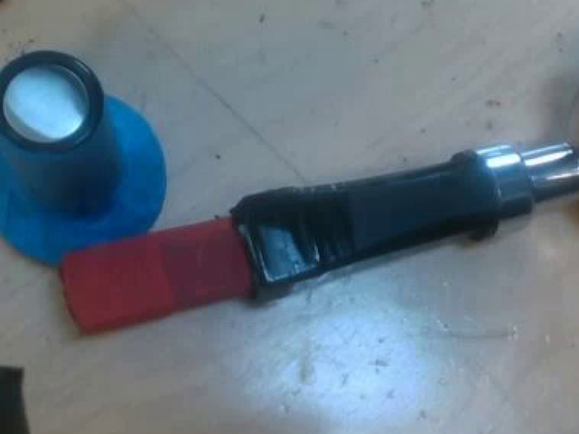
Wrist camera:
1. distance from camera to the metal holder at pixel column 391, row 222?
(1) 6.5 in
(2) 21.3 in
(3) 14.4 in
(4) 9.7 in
(4) 9.7 in
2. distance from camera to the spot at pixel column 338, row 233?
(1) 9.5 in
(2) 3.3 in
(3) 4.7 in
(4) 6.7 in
(1) 9.5 in
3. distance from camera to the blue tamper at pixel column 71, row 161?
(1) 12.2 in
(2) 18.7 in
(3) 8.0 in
(3) 8.0 in
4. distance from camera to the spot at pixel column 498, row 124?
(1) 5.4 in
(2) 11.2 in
(2) 11.2 in
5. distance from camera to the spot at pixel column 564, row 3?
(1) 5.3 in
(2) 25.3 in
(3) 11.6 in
(3) 11.6 in
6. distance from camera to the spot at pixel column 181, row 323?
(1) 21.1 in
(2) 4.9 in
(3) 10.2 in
(3) 10.2 in
